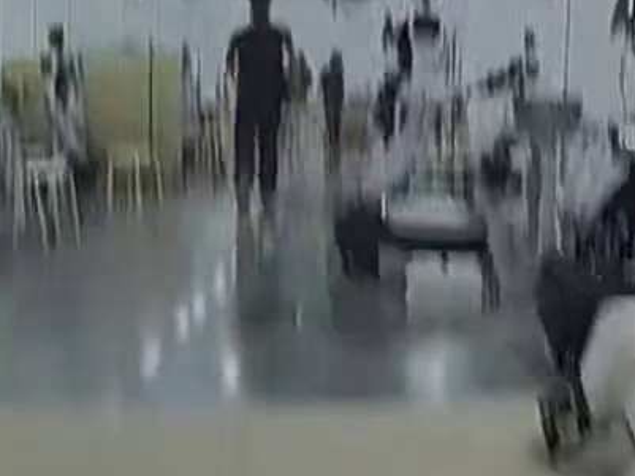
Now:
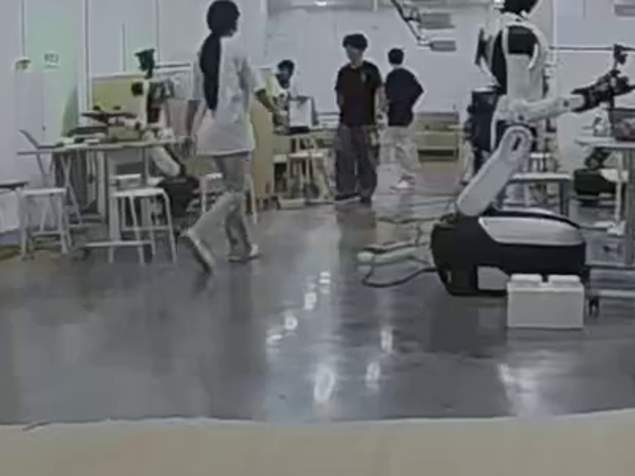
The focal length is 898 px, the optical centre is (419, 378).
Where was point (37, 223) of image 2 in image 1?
out of view
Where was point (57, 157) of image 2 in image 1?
out of view
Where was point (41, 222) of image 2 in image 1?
out of view
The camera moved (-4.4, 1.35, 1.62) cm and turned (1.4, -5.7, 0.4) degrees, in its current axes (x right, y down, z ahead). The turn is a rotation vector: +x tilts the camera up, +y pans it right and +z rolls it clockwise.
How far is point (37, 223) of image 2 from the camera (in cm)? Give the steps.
In image 1: out of view, so can't triangulate
Estimated depth ≈ 598.8 cm
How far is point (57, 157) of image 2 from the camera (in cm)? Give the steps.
In image 1: out of view, so can't triangulate
Estimated depth ≈ 620.4 cm
